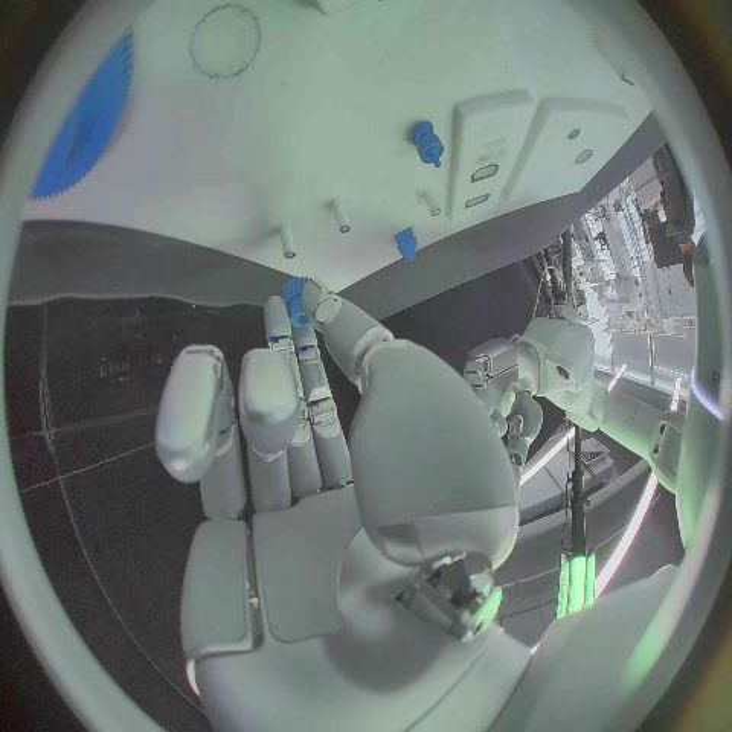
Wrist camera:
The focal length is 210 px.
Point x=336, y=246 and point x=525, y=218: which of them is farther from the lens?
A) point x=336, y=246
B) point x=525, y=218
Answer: B
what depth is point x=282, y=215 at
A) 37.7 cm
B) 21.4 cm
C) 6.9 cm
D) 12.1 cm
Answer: D
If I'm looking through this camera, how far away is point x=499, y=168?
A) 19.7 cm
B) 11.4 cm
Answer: B
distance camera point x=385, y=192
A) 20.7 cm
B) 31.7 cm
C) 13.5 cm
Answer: C
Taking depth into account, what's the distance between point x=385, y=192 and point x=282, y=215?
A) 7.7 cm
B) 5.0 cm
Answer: A
